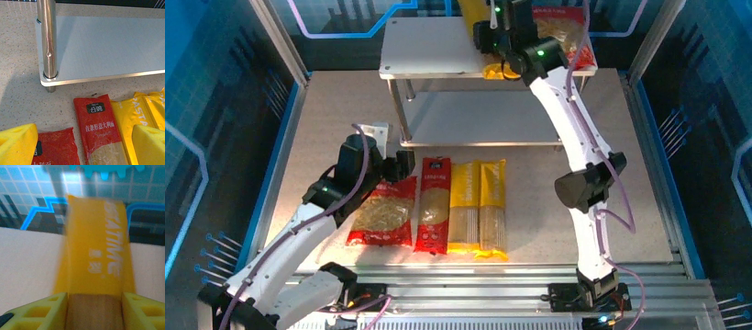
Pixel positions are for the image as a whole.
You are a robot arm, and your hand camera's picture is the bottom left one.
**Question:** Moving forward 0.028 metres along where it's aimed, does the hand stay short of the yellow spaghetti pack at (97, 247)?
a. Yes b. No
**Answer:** a

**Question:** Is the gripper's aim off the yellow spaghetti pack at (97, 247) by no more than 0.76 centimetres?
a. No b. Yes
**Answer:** a

